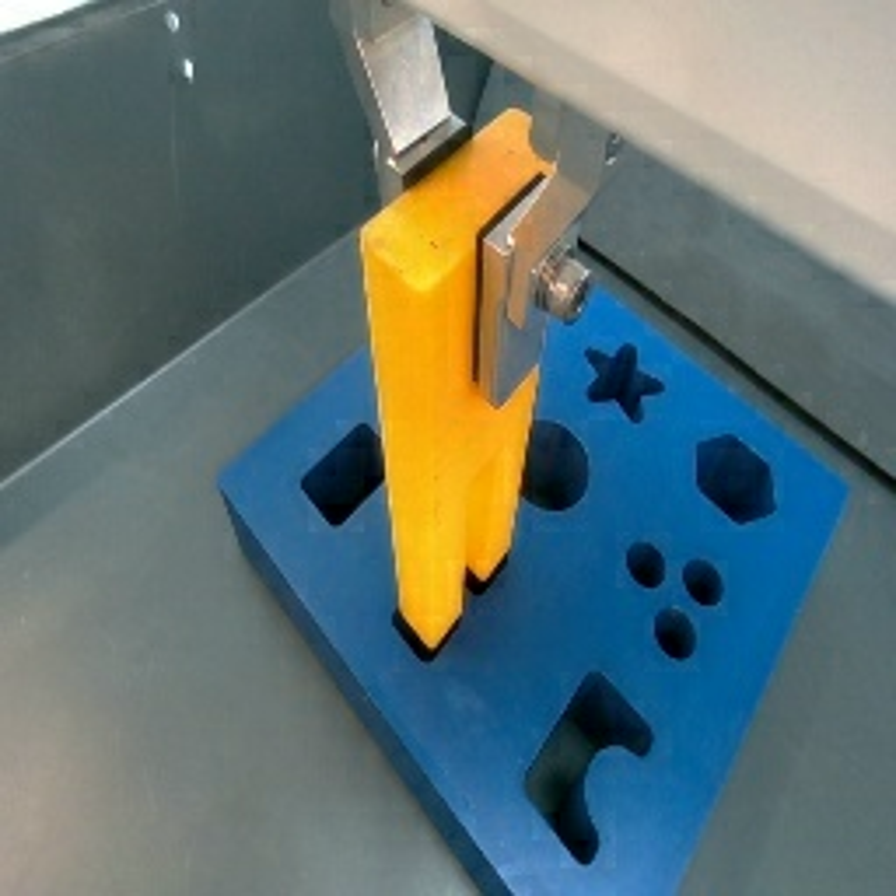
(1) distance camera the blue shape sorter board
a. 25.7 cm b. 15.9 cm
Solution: a.
